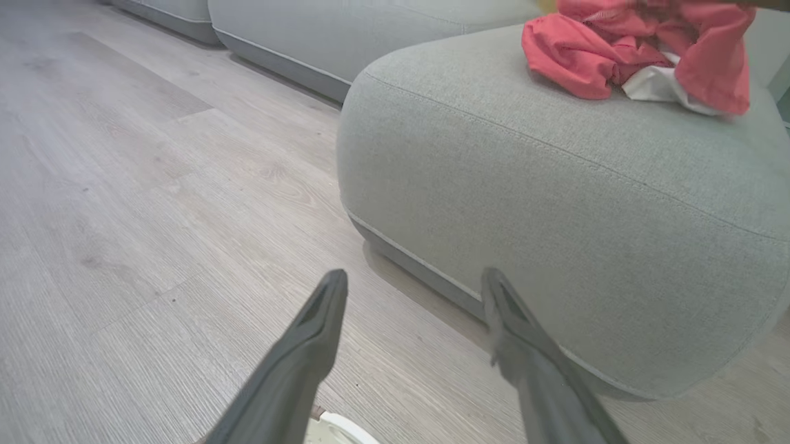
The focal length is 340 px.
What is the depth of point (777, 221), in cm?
28.6
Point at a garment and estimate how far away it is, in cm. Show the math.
Location: (590, 43)
Endpoints: (522, 44), (746, 59)
Apparent size = sqrt((746 - 522)**2 + (59 - 44)**2) = 225 px
Real size ~ 22.7 cm
Distance from the camera = focal length * real size / apparent size = 340 * 22.7 / 225 = 34.3 cm
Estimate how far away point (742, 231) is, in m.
0.291
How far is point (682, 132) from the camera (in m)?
0.341
